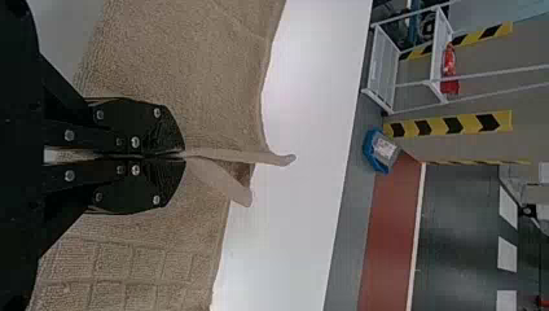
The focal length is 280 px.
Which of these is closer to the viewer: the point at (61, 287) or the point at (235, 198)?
The point at (61, 287)
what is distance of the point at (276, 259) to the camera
14.6 inches
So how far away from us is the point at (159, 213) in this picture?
10.7 inches
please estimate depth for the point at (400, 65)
88.9 inches
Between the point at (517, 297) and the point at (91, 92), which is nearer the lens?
The point at (91, 92)
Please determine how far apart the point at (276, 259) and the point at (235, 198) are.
4.5 inches
